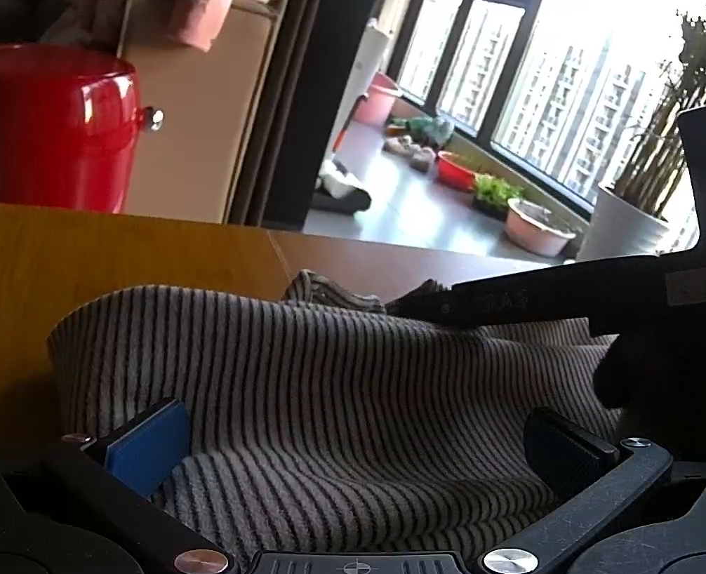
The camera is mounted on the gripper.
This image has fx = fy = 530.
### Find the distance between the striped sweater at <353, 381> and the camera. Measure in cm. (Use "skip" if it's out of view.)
17.1 centimetres

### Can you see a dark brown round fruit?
Nope

